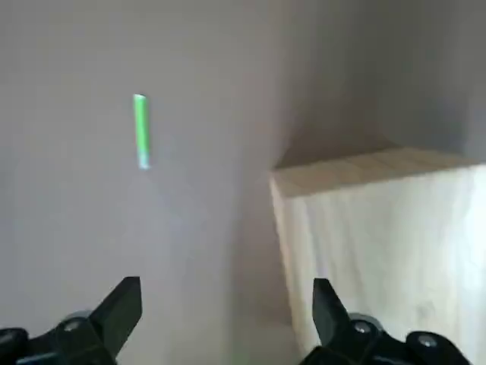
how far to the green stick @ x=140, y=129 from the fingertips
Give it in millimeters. Roughly 440 mm.
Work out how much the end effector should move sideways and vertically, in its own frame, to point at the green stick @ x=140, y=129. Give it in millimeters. 184 mm left / 105 mm up.
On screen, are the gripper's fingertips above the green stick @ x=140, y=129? No.
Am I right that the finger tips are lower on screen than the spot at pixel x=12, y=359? No.
